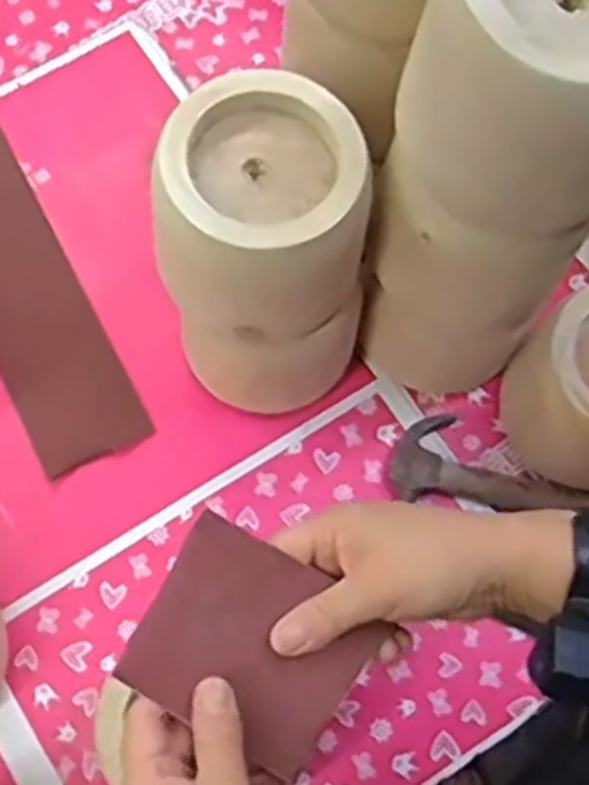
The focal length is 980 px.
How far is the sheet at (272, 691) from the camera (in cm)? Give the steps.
Endpoints: (158, 592), (338, 708)
Physical size ≈ 10.3 cm
Apparent size = sqrt((338 - 158)^2 + (708 - 592)^2) = 214 px
Distance = focal length * physical size / apparent size = 980 * 10.3 / 214 = 47.2 cm
